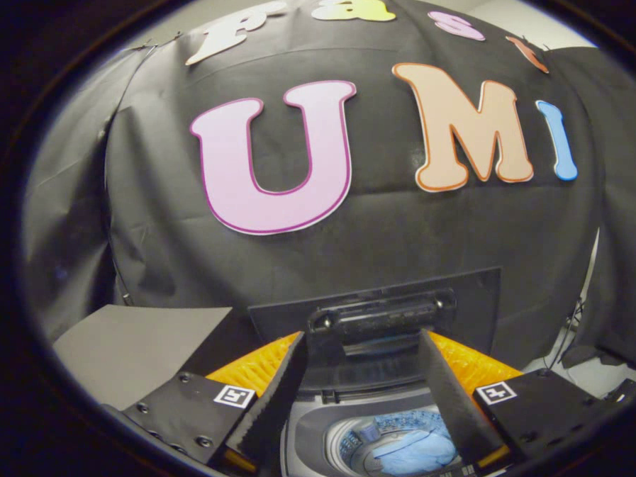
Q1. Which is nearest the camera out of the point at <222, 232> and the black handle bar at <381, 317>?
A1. the black handle bar at <381, 317>

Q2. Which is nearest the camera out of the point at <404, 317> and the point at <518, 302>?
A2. the point at <404, 317>

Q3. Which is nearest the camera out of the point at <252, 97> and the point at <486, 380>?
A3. the point at <486, 380>

